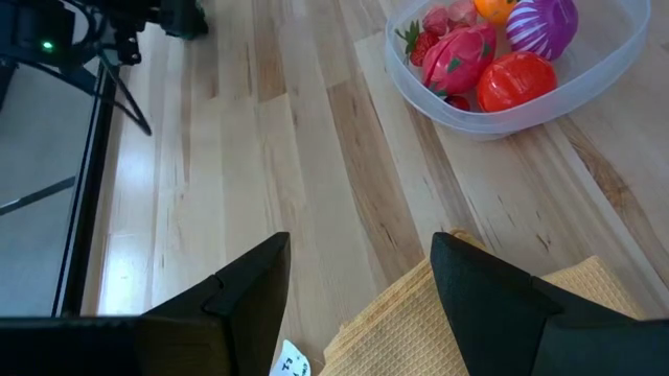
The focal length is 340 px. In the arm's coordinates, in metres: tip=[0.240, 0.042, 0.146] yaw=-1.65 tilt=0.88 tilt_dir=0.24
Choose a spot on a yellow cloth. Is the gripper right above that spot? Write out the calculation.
Yellow cloth: pixel (395, 341)
Spot straight below the gripper: (423, 305)
Error right in the image ≈ -0.021 m
Error up in the image ≈ -0.020 m
Image right, in the arm's axes = (cos(yaw), sin(yaw)) = (cos(-1.65), sin(-1.65)) = (-0.079, -0.997)
Image up, in the arm's axes = (-sin(yaw), cos(yaw)) = (0.997, -0.079)
Move = error right · image right + error up · image up = -0.021 · (-0.079, -0.997) + (-0.020) · (0.997, -0.079) = (-0.018, 0.023) m
Target = tip + move = (0.240, 0.042) + (-0.018, 0.023) = (0.222, 0.065) m
Distance to move = √((-0.018)² + 0.023²) = 0.029 m
Lined up (within 0.02 m)? 0.029 ≥ 0.02, so no
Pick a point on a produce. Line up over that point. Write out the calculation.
Produce: pixel (518, 77)
Spot straight below the gripper: (423, 305)
Error right in the image ≈ 0.091 m
Error up in the image ≈ 0.161 m
Image right, in the arm's axes = (cos(yaw), sin(yaw)) = (cos(-1.65), sin(-1.65)) = (-0.079, -0.997)
Image up, in the arm's axes = (-sin(yaw), cos(yaw)) = (0.997, -0.079)
Move = error right · image right + error up · image up = 0.091 · (-0.079, -0.997) + 0.161 · (0.997, -0.079) = (0.153, -0.103) m
Target = tip + move = (0.240, 0.042) + (0.153, -0.103) = (0.393, -0.061) m
Distance to move = √(0.153² + (-0.103)²) = 0.184 m
Lined up already (within 0.02 m)? 0.184 ≥ 0.02, so no
